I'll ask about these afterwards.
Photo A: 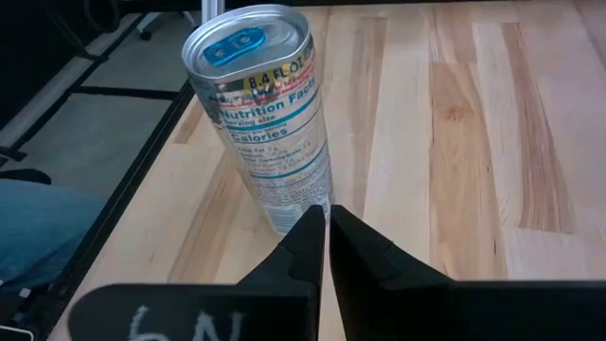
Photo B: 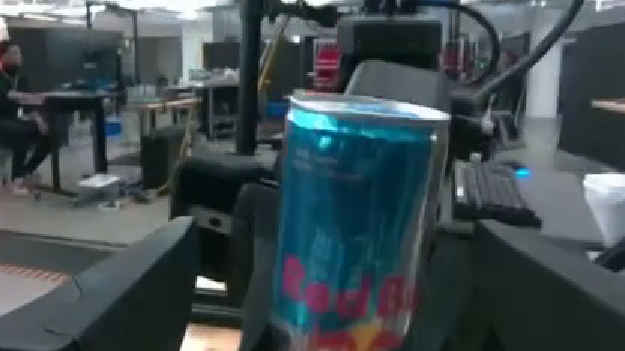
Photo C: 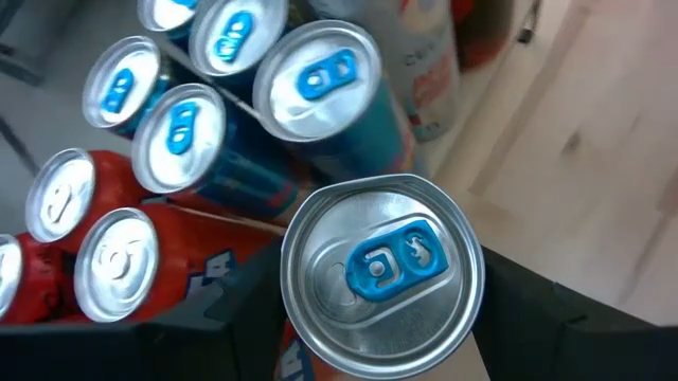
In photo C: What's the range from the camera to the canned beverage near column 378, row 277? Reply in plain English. Around 8.8 cm.
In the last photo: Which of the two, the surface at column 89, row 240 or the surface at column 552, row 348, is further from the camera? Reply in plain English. The surface at column 89, row 240 is farther.
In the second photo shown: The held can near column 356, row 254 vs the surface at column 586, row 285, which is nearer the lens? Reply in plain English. The surface at column 586, row 285 is in front.
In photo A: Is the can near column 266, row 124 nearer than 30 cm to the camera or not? yes
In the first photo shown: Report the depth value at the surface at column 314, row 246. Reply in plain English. 7.3 cm from the camera.
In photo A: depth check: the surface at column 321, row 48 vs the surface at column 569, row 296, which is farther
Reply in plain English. the surface at column 321, row 48
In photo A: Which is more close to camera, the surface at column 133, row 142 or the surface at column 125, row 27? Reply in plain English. The surface at column 133, row 142, by the look of it.
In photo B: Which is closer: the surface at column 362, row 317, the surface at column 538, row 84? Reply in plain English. Closer: the surface at column 362, row 317
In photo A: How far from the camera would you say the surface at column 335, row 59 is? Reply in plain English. Approximately 32.9 cm.
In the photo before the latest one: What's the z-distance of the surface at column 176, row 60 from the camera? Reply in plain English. Close to 515.5 cm.
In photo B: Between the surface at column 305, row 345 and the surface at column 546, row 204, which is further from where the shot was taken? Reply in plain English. My answer is the surface at column 546, row 204.
